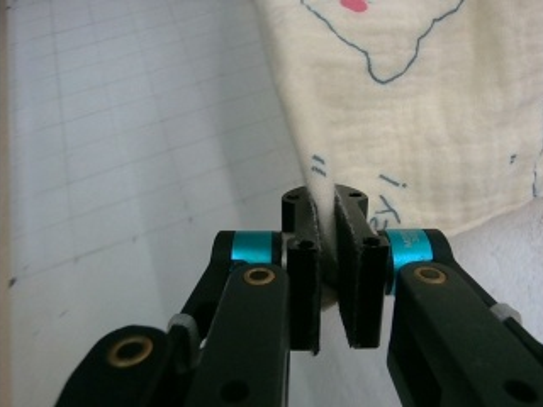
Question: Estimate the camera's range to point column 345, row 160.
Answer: I'd estimate 12.5 centimetres.

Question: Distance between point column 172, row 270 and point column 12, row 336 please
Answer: Looks like 6.0 centimetres.

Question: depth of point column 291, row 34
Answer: Around 14.7 centimetres.

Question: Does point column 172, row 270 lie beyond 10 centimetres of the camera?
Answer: yes

